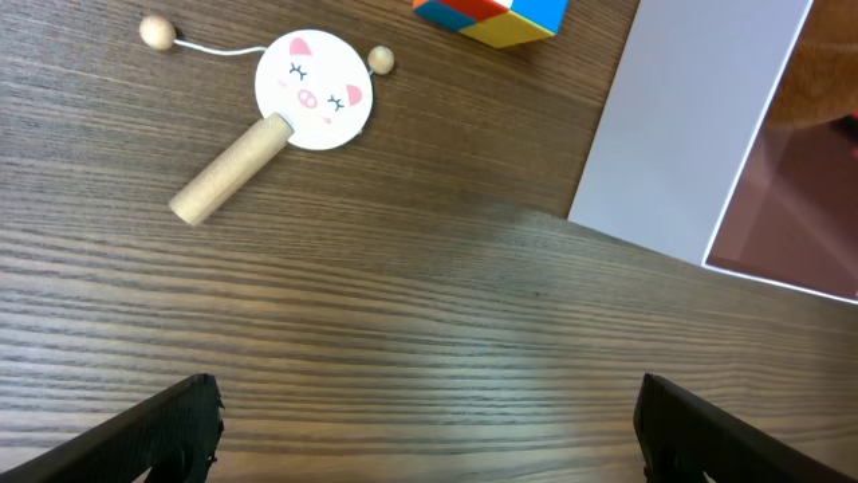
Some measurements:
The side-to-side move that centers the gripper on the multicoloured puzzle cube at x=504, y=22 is 3 cm right.
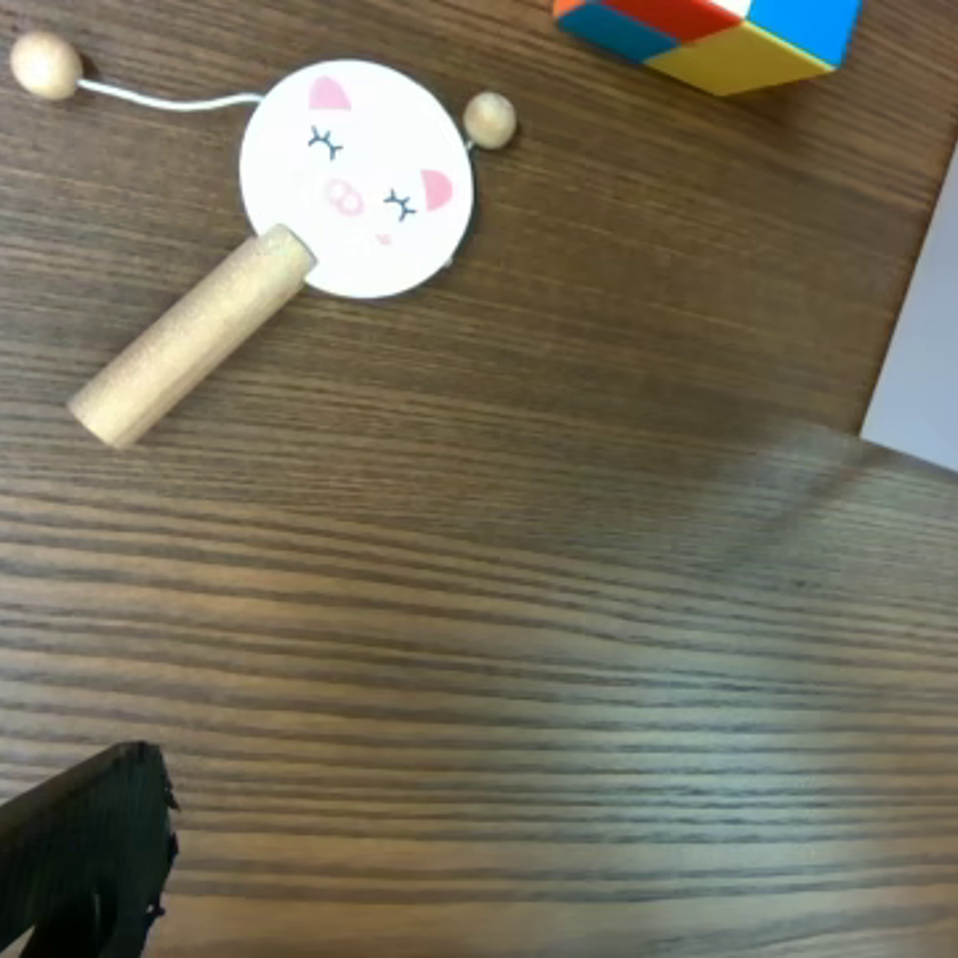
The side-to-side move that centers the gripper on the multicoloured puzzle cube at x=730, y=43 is 3 cm right.
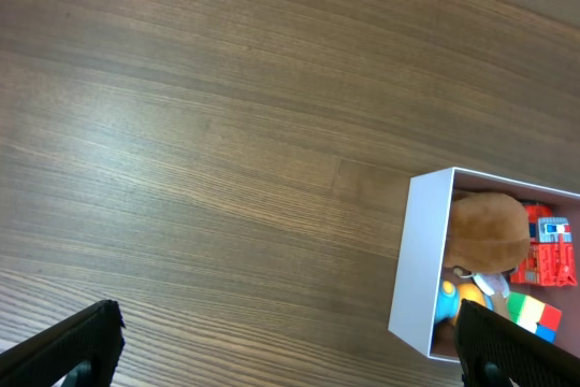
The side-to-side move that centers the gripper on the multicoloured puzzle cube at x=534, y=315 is 27 cm right.
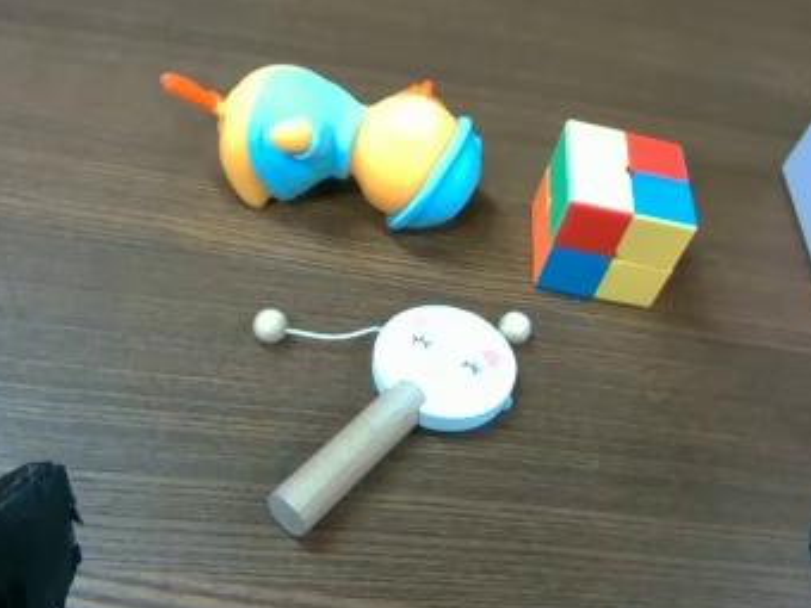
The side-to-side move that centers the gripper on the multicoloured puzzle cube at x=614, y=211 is 6 cm right.
